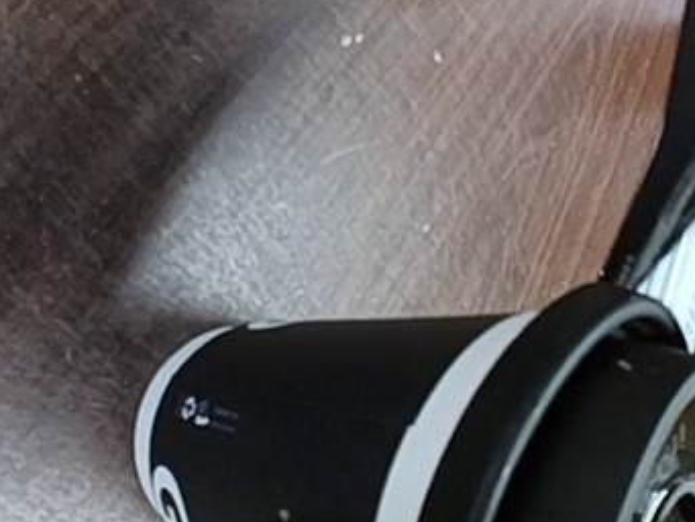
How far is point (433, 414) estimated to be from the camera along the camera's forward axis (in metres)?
0.091

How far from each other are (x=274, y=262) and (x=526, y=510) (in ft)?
0.406

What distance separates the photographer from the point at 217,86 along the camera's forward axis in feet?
0.581

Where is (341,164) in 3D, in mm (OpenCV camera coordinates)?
(-2, -29, 208)

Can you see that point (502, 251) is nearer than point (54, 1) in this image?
No

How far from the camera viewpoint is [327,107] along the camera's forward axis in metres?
0.203

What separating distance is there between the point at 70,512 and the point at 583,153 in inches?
10.51

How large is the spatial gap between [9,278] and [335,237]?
0.098 metres

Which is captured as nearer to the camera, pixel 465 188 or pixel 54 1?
pixel 54 1

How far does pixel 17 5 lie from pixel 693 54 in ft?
0.469

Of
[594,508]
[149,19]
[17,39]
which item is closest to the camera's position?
[594,508]

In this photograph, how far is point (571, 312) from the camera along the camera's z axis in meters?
0.094

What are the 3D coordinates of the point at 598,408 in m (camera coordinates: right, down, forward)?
(0.032, 0.020, 0.084)

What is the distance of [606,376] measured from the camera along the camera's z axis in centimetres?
8.8

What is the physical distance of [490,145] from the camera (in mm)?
260

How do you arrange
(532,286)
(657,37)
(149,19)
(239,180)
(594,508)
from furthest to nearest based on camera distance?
(657,37)
(532,286)
(239,180)
(149,19)
(594,508)

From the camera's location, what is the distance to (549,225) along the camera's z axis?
29.0 cm

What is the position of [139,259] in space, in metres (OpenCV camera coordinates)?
(-0.051, 0.000, 0.164)

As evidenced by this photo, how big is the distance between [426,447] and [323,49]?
0.474ft

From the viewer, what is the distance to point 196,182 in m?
0.174

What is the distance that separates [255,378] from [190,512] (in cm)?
3.5

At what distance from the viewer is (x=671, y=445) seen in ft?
0.287

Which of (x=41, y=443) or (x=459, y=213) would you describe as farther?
(x=459, y=213)
